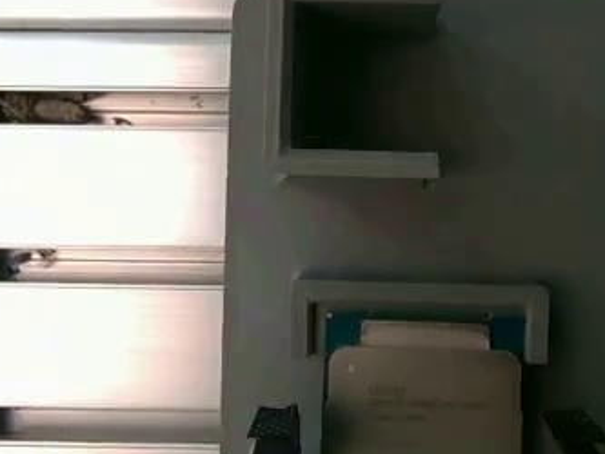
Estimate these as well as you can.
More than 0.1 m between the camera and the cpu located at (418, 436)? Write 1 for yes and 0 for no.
1
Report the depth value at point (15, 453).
0.195 m
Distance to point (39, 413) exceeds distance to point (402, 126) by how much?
0.025 m
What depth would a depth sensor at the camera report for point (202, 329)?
0.186 m
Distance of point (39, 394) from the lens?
0.192 m
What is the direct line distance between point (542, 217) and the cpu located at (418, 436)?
0.058 m
